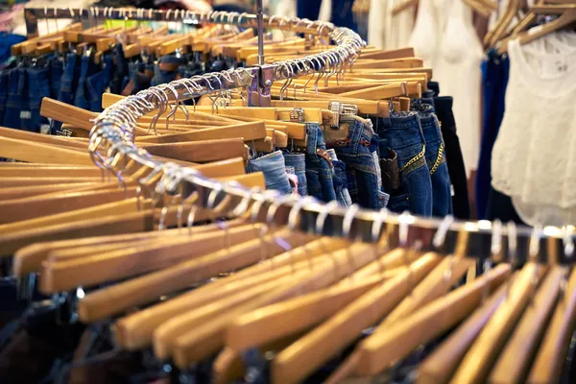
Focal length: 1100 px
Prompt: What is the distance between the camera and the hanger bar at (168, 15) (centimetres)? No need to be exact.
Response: 377 cm

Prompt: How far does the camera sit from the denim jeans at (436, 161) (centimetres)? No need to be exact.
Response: 285 cm

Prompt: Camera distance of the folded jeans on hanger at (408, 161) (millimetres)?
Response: 2748 mm

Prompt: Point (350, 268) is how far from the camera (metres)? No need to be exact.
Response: 1.79 m

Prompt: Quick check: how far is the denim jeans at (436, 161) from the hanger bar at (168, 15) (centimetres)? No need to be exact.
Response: 133 cm

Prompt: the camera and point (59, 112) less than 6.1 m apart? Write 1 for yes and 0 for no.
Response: 1

